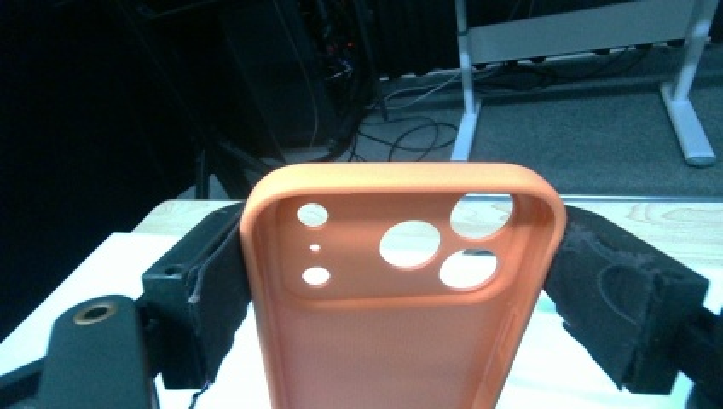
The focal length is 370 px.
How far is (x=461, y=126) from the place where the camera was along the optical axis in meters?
1.62

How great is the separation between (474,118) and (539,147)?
0.32 meters

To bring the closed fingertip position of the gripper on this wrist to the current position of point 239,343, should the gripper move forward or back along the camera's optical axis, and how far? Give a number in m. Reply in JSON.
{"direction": "forward", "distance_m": 0.245}

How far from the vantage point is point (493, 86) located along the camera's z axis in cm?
185.1

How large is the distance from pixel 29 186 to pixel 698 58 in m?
2.11

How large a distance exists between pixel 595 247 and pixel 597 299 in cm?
1.0

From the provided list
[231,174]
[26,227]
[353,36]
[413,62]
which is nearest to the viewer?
[26,227]

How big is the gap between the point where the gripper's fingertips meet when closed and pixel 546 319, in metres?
0.24

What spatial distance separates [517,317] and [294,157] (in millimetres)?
1696

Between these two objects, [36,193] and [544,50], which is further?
[544,50]

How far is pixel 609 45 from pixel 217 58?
142.2 cm

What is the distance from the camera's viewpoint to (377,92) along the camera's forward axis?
160.5 centimetres

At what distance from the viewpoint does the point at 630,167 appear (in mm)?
1238

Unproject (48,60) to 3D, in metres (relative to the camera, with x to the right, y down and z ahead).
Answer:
(-0.884, -0.406, 1.043)

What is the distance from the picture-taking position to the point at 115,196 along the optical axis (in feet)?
4.04

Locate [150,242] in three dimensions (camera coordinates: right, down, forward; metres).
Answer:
(-0.298, 0.056, 0.523)

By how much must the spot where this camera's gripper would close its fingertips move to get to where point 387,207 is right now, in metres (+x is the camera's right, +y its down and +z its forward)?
(-0.003, -0.006, -0.027)

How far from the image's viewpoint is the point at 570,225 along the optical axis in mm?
82

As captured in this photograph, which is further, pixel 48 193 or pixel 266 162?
pixel 266 162

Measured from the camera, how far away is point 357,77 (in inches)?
73.34

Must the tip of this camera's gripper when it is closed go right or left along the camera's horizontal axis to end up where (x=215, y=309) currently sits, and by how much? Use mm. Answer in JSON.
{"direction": "left", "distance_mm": 37}

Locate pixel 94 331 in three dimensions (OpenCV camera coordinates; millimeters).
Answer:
(-41, 20, 57)

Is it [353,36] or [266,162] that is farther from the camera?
[353,36]

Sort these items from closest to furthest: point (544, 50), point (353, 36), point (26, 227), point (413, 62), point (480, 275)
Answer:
point (480, 275) < point (26, 227) < point (544, 50) < point (353, 36) < point (413, 62)

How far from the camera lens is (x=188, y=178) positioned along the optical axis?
152.2cm

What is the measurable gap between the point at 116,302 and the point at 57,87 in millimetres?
1351

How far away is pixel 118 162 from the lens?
1239 mm
